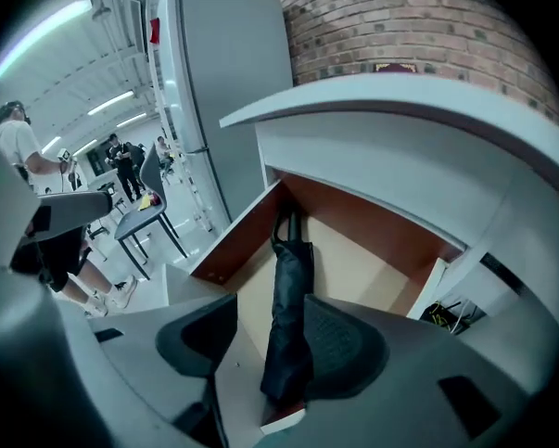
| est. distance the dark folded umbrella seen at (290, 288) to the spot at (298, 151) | 196 mm. |
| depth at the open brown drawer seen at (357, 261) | 226 mm. |
